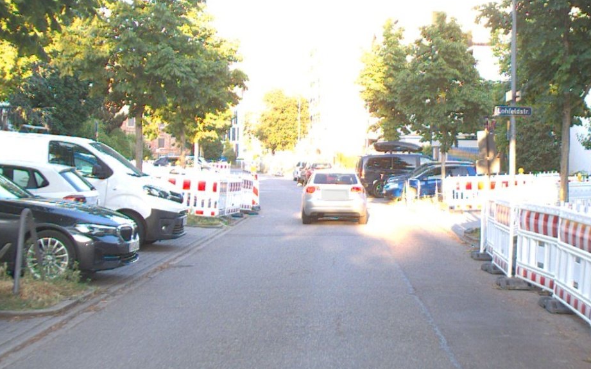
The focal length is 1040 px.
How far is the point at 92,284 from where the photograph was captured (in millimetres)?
13322

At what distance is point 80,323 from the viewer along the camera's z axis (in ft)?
34.2

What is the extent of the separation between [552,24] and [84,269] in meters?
14.2

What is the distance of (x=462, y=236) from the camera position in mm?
23439

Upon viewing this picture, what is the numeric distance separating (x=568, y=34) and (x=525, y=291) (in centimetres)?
1122

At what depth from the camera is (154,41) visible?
86.5ft

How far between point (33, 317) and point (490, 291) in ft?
18.2

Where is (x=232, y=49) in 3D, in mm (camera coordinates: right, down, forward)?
(-2342, -4844, 39120)

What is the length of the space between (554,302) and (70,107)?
49.0m

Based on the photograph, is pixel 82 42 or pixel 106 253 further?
pixel 82 42

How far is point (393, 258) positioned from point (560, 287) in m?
5.87

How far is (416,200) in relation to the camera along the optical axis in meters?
40.1

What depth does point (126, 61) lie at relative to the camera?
985 inches

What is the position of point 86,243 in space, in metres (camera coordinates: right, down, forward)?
(-2.55, 0.68, 12.88)

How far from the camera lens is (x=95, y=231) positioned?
13.1 metres

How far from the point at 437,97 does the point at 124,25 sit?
18.1m

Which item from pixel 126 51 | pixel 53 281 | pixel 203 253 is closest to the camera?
pixel 53 281

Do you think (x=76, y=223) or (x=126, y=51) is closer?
(x=76, y=223)

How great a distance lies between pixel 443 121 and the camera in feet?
128

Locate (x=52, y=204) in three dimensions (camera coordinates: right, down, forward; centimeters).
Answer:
(-308, 24, 1344)

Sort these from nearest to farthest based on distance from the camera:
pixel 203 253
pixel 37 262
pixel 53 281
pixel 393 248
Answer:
pixel 53 281 → pixel 37 262 → pixel 203 253 → pixel 393 248

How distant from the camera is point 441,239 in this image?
73.4 ft

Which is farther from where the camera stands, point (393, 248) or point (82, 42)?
point (82, 42)
